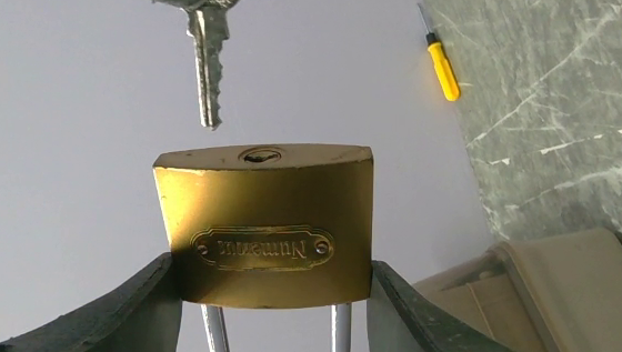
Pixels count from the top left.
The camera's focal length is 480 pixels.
From this vantage point, how far off is pixel (485, 27)?
A: 22 inches
B: 76 inches
C: 41 inches
A

Which is at a greater distance from the camera, pixel (141, 153) or pixel (550, 217)?
A: pixel (550, 217)
B: pixel (141, 153)
B

pixel (22, 78) vs pixel (551, 345), which is further away
A: pixel (551, 345)
B: pixel (22, 78)
B

Report the point-to-point distance between pixel (550, 217) and pixel (141, 153).
A: 9 inches
B: 42 inches
C: 20 inches
D: 92 inches
C

How far off is pixel (10, 31) from whoever took this picture?
A: 17 inches
B: 34 inches
C: 24 inches
C

I'm checking: pixel (221, 96) further than 60 inches from the camera?
A: No
B: Yes
A

